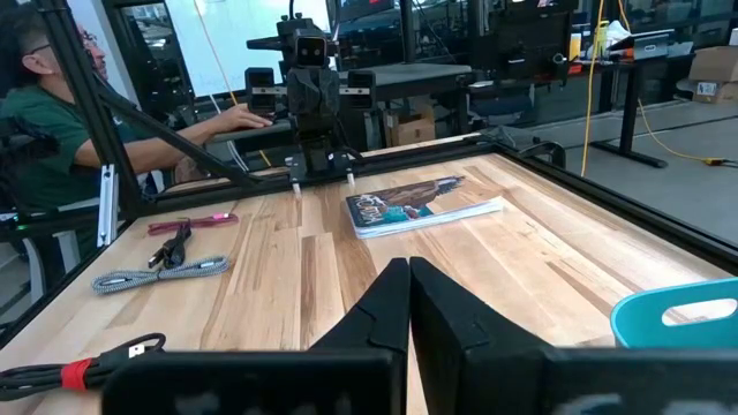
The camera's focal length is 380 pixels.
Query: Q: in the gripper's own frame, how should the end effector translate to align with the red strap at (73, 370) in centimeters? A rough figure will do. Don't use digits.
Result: left twenty-six centimetres, then down eighteen centimetres
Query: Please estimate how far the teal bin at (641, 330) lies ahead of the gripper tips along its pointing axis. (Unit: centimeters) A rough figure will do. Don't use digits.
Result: ten centimetres
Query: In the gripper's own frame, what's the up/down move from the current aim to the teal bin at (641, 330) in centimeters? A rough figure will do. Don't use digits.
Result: down ten centimetres
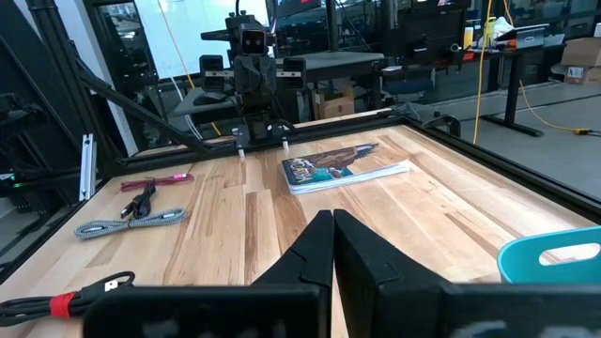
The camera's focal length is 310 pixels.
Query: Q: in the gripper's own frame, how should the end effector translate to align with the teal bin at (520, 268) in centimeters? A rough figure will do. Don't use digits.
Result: right sixteen centimetres, then down ten centimetres
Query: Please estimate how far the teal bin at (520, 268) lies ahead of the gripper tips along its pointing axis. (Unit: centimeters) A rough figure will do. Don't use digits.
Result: ten centimetres
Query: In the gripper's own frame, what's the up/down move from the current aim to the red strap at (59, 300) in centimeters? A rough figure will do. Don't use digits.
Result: down eighteen centimetres
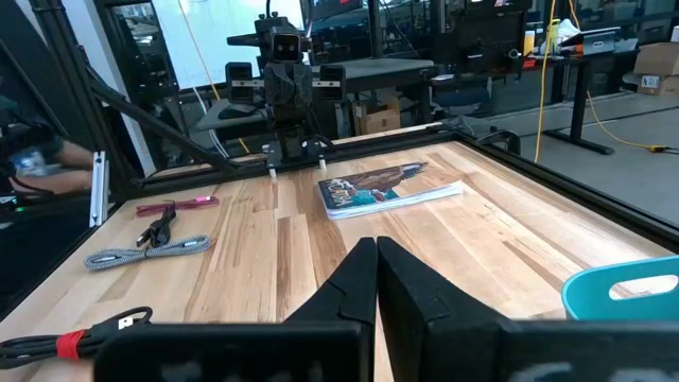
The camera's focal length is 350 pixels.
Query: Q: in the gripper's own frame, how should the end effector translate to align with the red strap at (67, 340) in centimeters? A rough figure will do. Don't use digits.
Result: left twenty-six centimetres, then down eighteen centimetres
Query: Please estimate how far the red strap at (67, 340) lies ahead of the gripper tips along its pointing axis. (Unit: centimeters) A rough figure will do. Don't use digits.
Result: fourteen centimetres
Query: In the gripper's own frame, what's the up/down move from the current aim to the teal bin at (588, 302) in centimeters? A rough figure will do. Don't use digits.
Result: down ten centimetres
